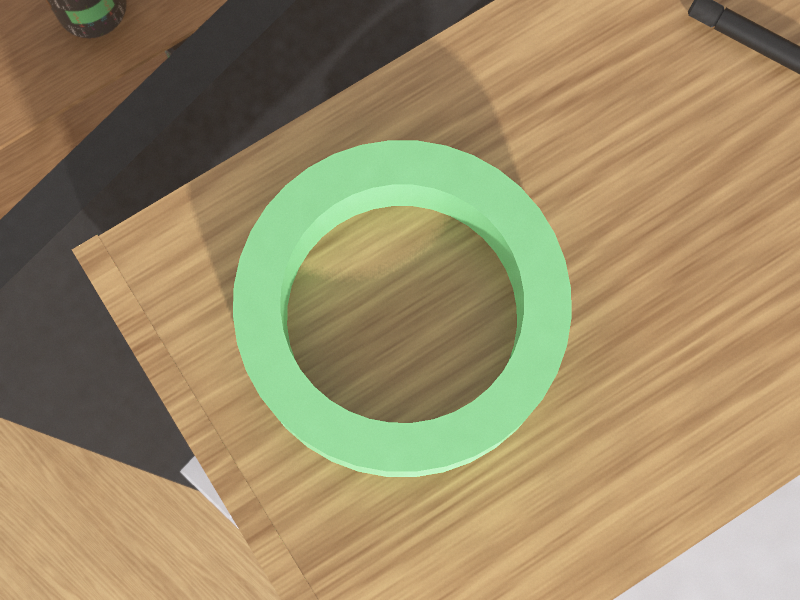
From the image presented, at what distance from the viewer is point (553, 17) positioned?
43.2 centimetres

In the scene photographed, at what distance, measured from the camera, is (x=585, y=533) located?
0.396 metres

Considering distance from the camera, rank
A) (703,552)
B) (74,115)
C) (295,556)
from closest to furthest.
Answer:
(295,556) → (703,552) → (74,115)

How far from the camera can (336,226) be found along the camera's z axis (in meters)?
0.417

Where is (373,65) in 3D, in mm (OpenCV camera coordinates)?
(-14, -120, 636)

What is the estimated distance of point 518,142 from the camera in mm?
423

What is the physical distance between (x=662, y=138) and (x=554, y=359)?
0.307 feet

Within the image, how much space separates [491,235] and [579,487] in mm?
86

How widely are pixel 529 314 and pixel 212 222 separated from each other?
112 millimetres

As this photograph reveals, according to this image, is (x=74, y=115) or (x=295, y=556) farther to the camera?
(x=74, y=115)

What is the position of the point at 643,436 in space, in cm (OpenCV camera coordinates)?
(7.9, 4.4, 40.2)

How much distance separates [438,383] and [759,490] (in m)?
0.108

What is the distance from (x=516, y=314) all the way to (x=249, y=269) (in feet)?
0.293

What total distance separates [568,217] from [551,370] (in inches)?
2.42

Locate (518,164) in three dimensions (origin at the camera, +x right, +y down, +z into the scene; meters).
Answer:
(0.040, -0.046, 0.421)

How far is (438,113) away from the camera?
1.394 feet

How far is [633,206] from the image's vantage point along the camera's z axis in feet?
1.372

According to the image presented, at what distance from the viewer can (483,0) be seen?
71.1cm

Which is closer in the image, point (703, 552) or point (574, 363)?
point (574, 363)

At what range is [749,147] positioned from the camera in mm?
423

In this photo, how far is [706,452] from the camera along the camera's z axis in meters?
0.401

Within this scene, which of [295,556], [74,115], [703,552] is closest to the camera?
[295,556]
